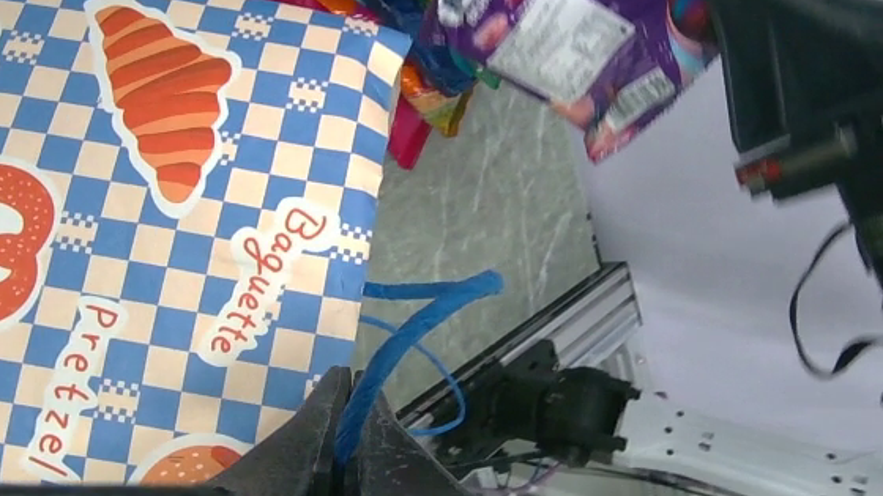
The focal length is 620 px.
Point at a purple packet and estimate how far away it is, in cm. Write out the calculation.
Location: (558, 8)
Opposite edges: (435, 44), (697, 44)
Size in pixels = 697 - 435 = 262 px
Physical size ~ 12.0 cm
Depth = focal length * physical size / size in pixels = 620 * 12.0 / 262 = 28.4 cm
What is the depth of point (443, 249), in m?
0.607
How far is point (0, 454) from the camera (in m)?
0.167
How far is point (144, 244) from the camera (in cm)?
18.1
